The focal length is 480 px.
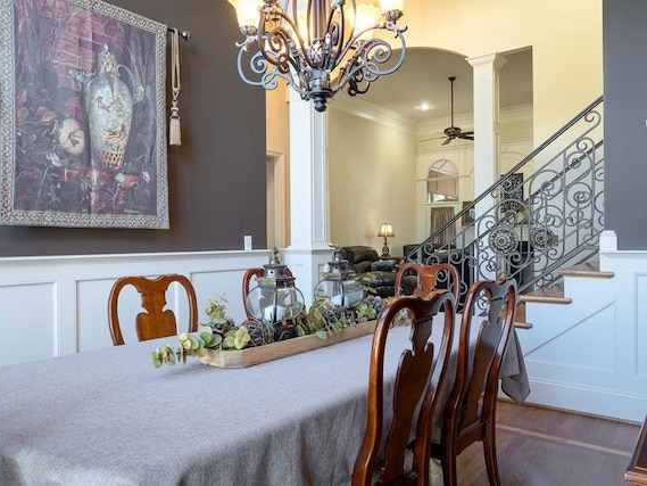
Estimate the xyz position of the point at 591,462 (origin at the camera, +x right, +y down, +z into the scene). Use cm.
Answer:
(134, 109, 239)

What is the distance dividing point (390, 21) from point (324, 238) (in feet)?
6.79

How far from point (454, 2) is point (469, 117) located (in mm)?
4833

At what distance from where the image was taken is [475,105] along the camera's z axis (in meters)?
5.86

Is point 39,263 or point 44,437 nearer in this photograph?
point 44,437

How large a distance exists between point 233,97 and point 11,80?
5.20 feet

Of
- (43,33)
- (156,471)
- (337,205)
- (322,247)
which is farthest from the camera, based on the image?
(337,205)

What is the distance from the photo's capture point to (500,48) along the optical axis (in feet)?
18.4

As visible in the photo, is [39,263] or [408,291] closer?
[39,263]

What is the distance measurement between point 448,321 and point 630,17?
8.97 ft

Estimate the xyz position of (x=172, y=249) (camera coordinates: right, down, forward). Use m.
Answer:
(-1.03, 0.05, 3.23)

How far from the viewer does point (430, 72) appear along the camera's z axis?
7749 millimetres

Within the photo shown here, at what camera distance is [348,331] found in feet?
6.18

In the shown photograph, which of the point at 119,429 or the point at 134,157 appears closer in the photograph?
the point at 119,429

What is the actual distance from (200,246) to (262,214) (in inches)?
26.7

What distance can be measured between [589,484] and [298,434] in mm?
1837

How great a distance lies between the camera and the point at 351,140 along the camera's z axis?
8934mm

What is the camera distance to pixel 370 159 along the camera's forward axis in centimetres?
951

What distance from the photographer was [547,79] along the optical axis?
5.74 meters

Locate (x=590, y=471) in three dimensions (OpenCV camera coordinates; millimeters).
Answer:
(1278, 1093, 2298)

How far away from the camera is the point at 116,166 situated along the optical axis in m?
2.84

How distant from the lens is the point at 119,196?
2.86 meters

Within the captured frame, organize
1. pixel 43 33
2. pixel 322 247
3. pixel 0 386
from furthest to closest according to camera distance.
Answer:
pixel 322 247, pixel 43 33, pixel 0 386
